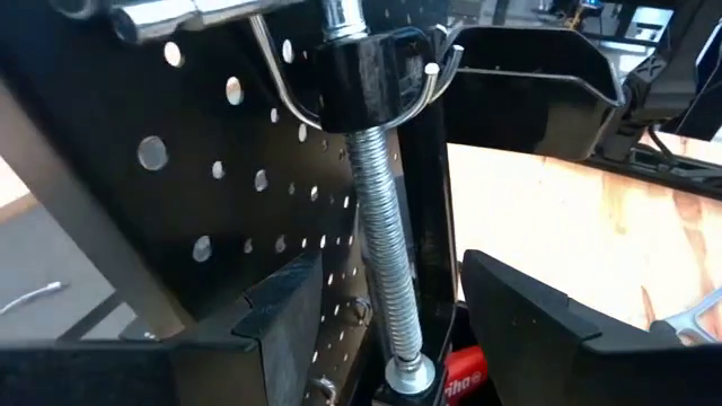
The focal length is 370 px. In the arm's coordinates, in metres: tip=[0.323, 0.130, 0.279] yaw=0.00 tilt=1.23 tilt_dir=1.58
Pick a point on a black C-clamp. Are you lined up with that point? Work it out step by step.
Black C-clamp: pixel (372, 79)
Where the gripper would land, going straight down: (396, 289)
Offset right in the image ≈ -0.007 m
Offset up in the image ≈ 0.019 m
Image right, in the arm's axes = (cos(yaw), sin(yaw)) = (cos(0.00), sin(0.00)) = (1.000, 0.000)
Image up, in the arm's axes = (-sin(yaw), cos(yaw)) = (0.000, 1.000)
Move = offset right · image right + offset up · image up = -0.007 · (1.000, 0.000) + 0.019 · (0.000, 1.000) = (-0.007, 0.019) m
New position = tip + move = (0.323, 0.130) + (-0.007, 0.019) = (0.316, 0.149) m
Length of the move = √((-0.007)² + 0.019²) = 0.02025 m
Lined up (within 0.02 m)? 0.02025 ≥ 0.02, so no
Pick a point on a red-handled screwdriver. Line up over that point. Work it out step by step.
Red-handled screwdriver: pixel (457, 368)
Where the gripper would land, going straight down: (396, 289)
Offset right in the image ≈ 0.039 m
Offset up in the image ≈ 0.026 m (measured parallel to the ground, though from here the point appears below the landing spot)
Image right, in the arm's axes = (cos(yaw), sin(yaw)) = (cos(0.00), sin(0.00)) = (1.000, 0.000)
Image up, in the arm's axes = (-sin(yaw), cos(yaw)) = (0.000, 1.000)
Move = offset right · image right + offset up · image up = 0.039 · (1.000, 0.000) + 0.026 · (0.000, 1.000) = (0.039, 0.026) m
New position = tip + move = (0.323, 0.130) + (0.039, 0.026) = (0.362, 0.156) m
Length of the move = √(0.039² + 0.026²) = 0.047 m
Lined up already (within 0.02 m)? 0.047 ≥ 0.02, so no
